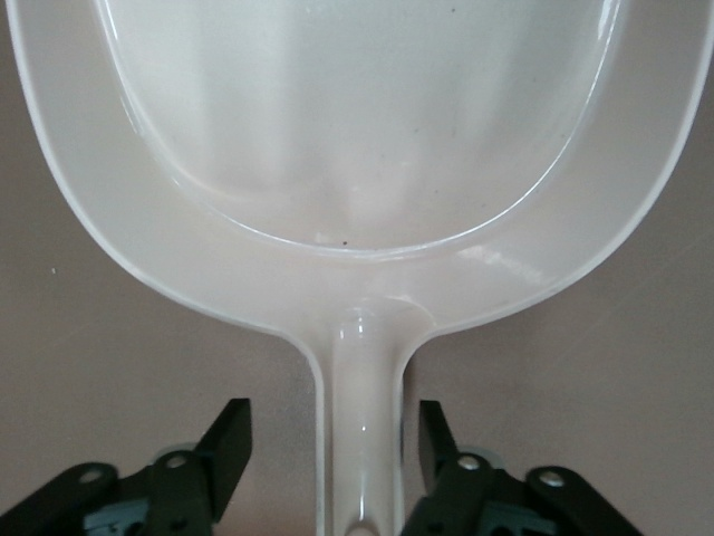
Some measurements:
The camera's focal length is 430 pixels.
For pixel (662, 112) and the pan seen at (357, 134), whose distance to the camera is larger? pan seen at (357, 134)
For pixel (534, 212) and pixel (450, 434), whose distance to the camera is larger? pixel (534, 212)
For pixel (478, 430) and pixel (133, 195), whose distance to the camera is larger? pixel (478, 430)
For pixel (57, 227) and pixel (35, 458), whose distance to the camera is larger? pixel (35, 458)
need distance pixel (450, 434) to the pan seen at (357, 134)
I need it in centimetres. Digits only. 12.2
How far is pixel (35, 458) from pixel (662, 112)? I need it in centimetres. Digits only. 33.8
